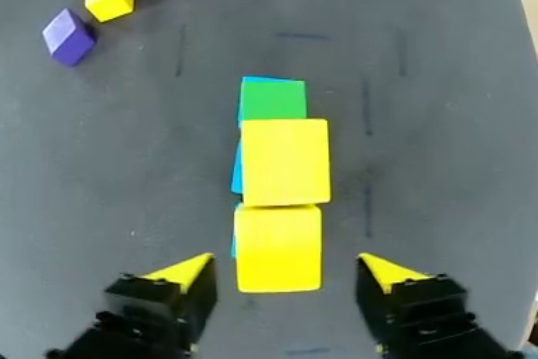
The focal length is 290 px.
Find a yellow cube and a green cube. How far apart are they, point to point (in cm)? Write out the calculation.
Yellow cube: at (285, 151), depth: about 9.9 cm
Green cube: at (267, 99), depth: about 13.0 cm
Gap in the image plane: about 2.6 cm
Depth gap = 13.0 - 9.9 = 3.1 cm
Total distance = sqrt(gap in the image plane^2 + depth gap^2) = sqrt(2.6^2 + 3.1^2) = 4.0 cm
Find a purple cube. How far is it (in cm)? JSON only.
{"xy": [70, 40], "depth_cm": 15.1}
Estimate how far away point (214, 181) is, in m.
0.182
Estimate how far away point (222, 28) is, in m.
0.188
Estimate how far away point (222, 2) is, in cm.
18.9
